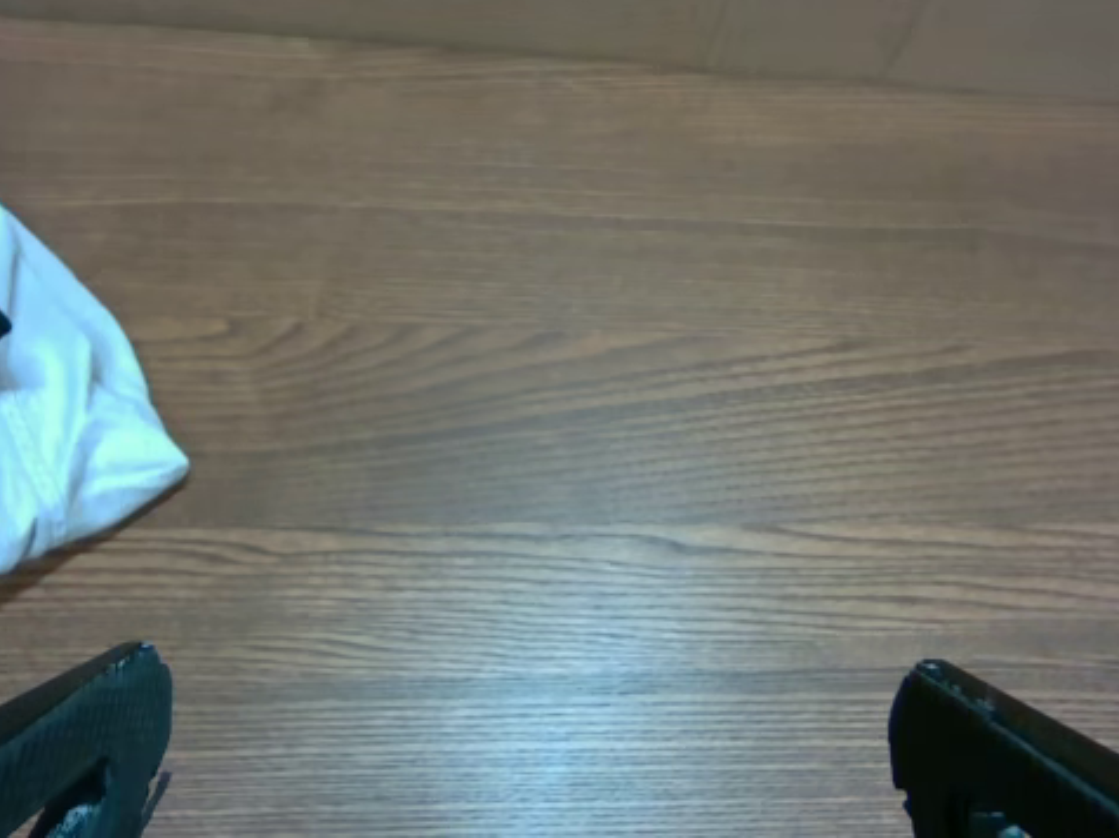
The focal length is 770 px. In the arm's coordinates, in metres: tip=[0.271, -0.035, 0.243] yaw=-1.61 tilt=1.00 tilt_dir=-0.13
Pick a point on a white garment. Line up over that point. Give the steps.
White garment: at (29, 453)
Going straight down, the gripper lands at: (448, 817)
Error right in the picture ≈ -0.183 m
Error up in the picture ≈ 0.128 m
Picture right, in the arm's axes = (cos(yaw), sin(yaw)) = (cos(-1.61), sin(-1.61)) = (-0.039, -0.999)
Picture up, in the arm's axes = (-sin(yaw), cos(yaw)) = (0.999, -0.039)
Move = error right × picture right + error up × picture up = -0.183 × (-0.039, -0.999) + 0.128 × (0.999, -0.039) = (0.135, 0.178) m
Target = tip + move = (0.271, -0.035) + (0.135, 0.178) = (0.406, 0.143) m
Distance to move = √(0.135² + 0.178²) = 0.223 m
Lined up already (within 0.02 m)? 0.223 ≥ 0.02, so no
